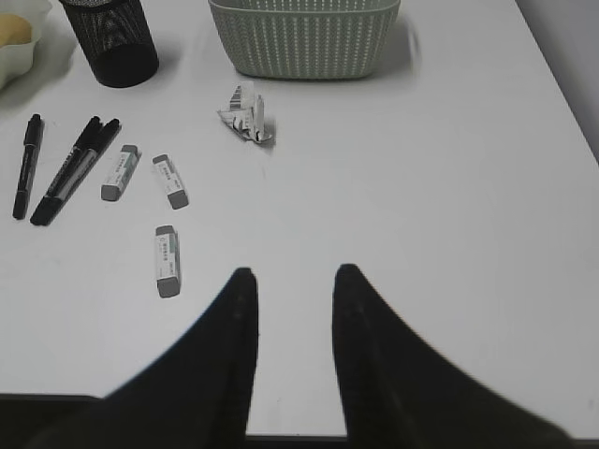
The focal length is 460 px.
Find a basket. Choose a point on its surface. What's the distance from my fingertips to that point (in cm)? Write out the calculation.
Where the fingertips would meet: pixel (297, 303), depth ≈ 12.1 cm
Basket: pixel (304, 39), depth ≈ 45.8 cm
Forward = object depth - fingertip depth = 45.8 - 12.1 = 33.7 cm
Right of the fingertips ≈ 0.4 cm
Down from the fingertips ≈ -19.2 cm
Straight-line distance = √(forward² + right² + down²) = √(33.7² + 0.4² + (-19.2)²) = 38.8 cm
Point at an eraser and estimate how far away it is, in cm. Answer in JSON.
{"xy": [171, 181], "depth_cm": 41.5}
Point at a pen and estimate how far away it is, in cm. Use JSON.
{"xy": [32, 140], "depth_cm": 45.5}
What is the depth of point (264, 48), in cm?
47.2
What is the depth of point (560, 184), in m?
0.409
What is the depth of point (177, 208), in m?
0.408
